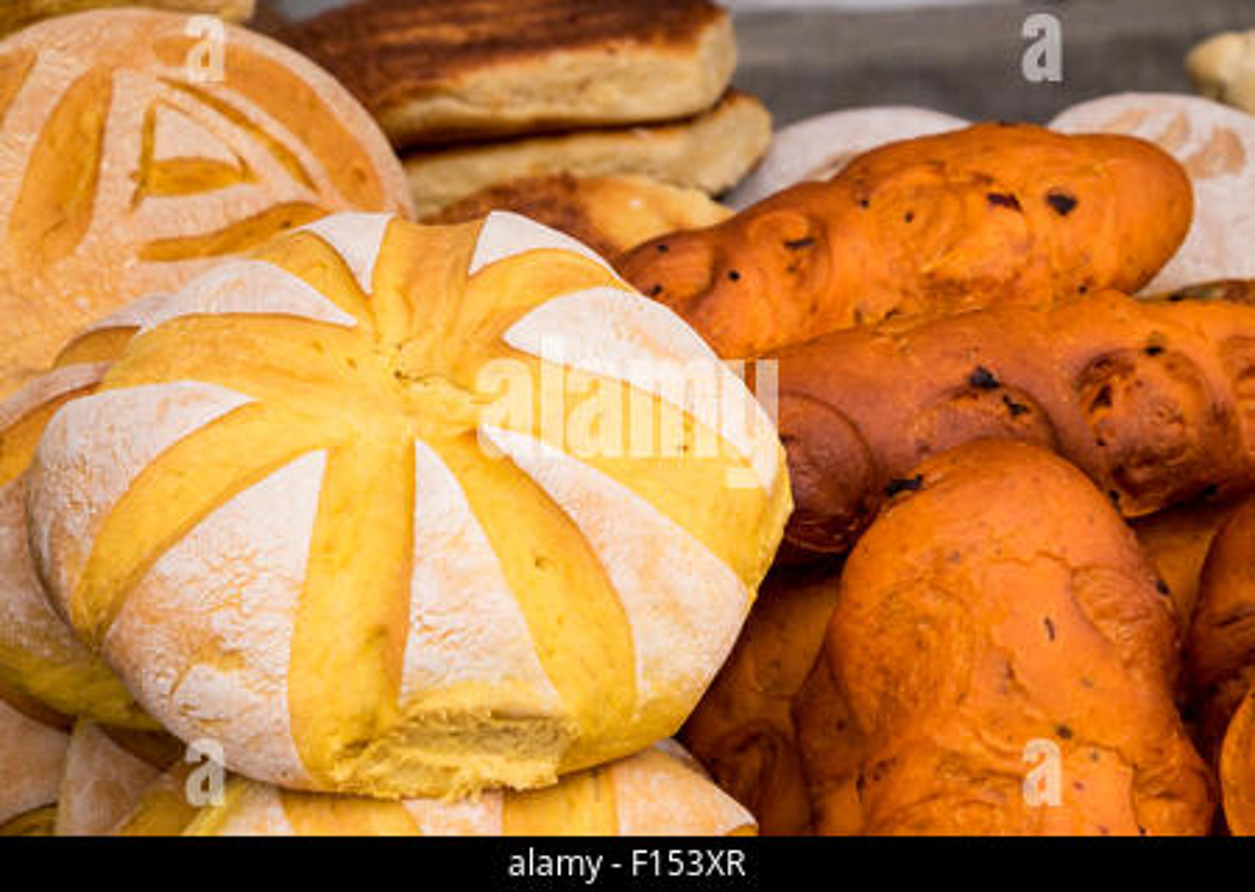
What's the depth of the bread loaf at [414, 511] in this frame?
Options: 92.2 cm | 61.4 cm
Answer:
61.4 cm
What's the depth of the flat bread at [603, 154] in this frame?
Options: 193.4 cm | 106.3 cm | 640.1 cm | 351.8 cm
Answer:
106.3 cm
What's the depth of the point at [12, 536] in this frame?
Options: 69.9 cm | 35.1 cm
Answer:
69.9 cm
What's the depth of the point at [1186, 324] in this frame?
Options: 75.3 cm | 208.8 cm | 125.4 cm | 347.8 cm
Answer:
75.3 cm
What's the depth of the point at [626, 692] in this frame?
Options: 131.2 cm | 578.9 cm | 62.5 cm | 275.6 cm
Answer:
62.5 cm
What's the depth of the point at [51, 185] in this frame?
Options: 84.8 cm | 185.6 cm | 125.5 cm | 57.3 cm
Answer:
84.8 cm
